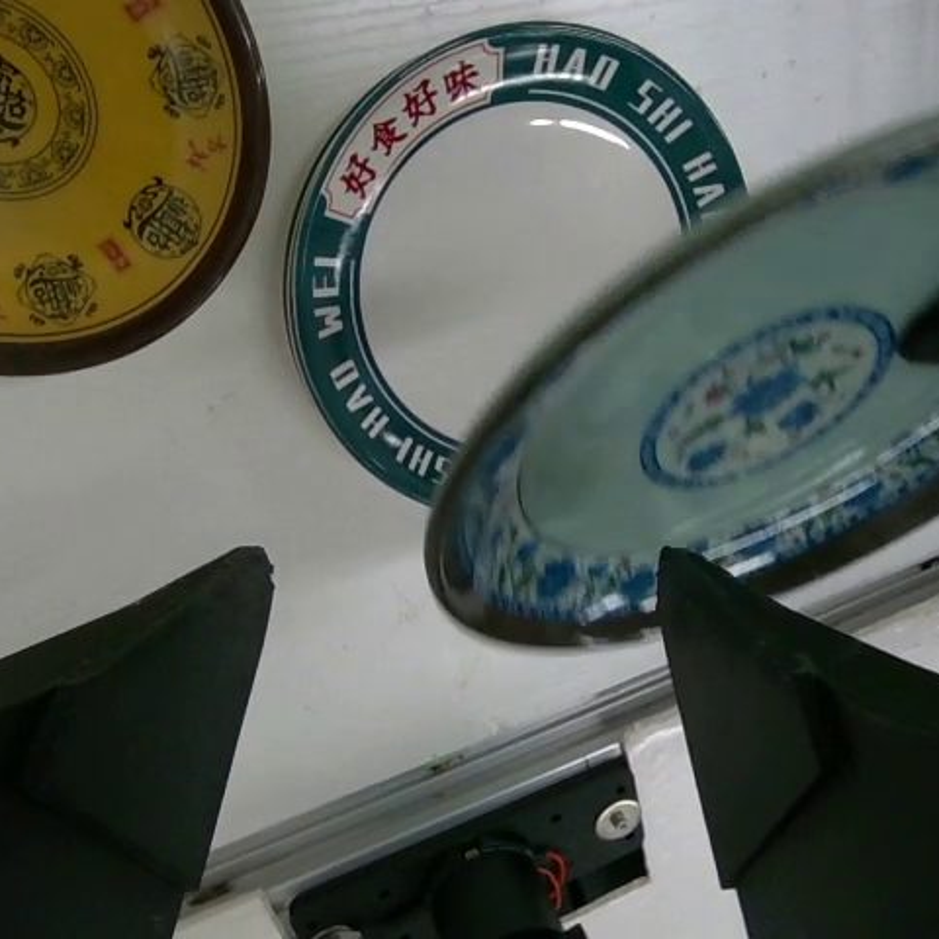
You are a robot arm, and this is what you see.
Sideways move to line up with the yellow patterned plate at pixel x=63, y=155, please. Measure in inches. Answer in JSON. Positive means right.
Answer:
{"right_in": -4.7}
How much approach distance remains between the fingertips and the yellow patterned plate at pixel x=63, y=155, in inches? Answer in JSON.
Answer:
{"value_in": 5.4}
